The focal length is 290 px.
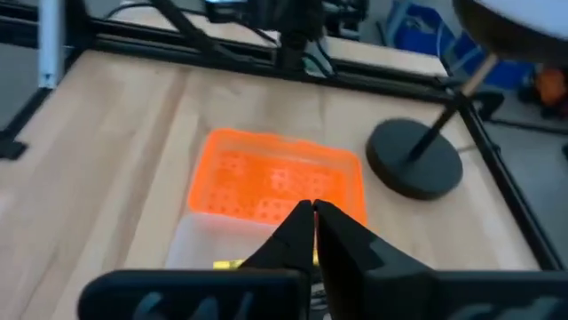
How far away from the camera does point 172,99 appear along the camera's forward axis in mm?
484

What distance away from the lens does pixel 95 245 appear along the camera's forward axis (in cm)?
31.5

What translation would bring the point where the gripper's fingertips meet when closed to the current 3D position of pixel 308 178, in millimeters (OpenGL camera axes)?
(23, -6, -312)

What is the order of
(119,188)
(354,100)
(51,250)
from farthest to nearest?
(354,100), (119,188), (51,250)

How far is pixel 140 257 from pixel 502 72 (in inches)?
115.95

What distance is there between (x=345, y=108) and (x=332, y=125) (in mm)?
62

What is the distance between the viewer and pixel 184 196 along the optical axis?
1.226ft

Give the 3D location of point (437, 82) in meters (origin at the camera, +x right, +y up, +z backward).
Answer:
(0.332, 0.173, -0.622)

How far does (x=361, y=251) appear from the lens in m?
0.066

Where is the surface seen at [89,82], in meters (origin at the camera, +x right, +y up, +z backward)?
(-0.327, 0.132, -0.474)

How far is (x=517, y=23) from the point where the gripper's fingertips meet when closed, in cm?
26.2

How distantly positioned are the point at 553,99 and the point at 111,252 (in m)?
3.057

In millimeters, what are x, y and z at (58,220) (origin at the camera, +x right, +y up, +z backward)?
(-260, -67, -325)

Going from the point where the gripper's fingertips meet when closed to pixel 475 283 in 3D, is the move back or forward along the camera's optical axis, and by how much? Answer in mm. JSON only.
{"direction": "back", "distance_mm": 75}

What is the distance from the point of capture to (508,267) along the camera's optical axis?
15.38 inches

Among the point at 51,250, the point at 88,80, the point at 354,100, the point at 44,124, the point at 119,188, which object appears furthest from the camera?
the point at 354,100

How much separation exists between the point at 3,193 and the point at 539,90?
3.179m

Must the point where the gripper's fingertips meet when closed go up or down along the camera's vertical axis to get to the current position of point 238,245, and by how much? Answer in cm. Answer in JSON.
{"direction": "down", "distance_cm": 8.3}

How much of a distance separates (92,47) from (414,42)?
246.7 cm

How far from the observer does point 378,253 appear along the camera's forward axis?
0.064 metres

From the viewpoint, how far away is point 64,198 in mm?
343

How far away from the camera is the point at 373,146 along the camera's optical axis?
0.460m

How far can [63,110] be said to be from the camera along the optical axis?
42.7cm

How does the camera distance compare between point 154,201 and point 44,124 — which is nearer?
point 154,201

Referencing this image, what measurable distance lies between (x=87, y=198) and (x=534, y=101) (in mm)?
3153

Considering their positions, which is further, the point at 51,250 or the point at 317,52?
the point at 317,52
